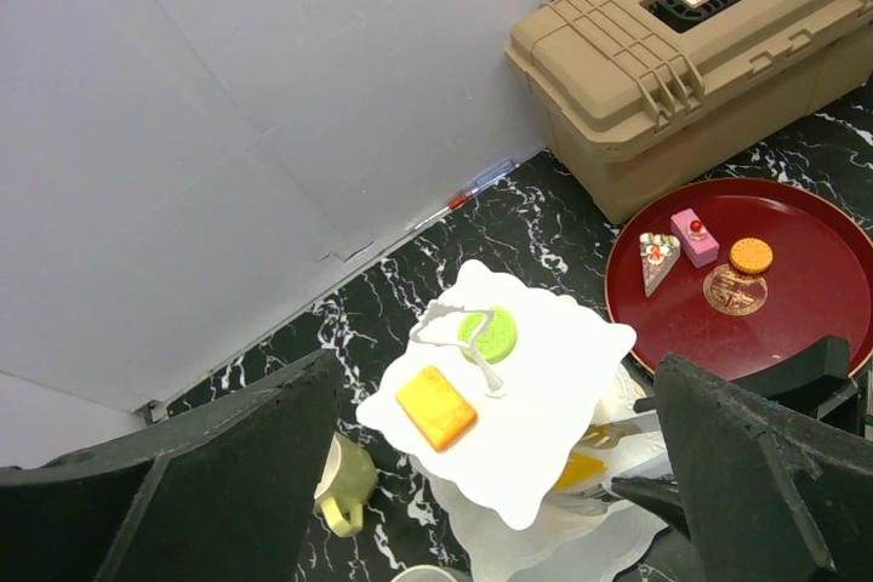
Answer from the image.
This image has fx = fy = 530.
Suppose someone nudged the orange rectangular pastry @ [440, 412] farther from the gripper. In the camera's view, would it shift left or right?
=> left
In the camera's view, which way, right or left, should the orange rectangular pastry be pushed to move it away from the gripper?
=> left
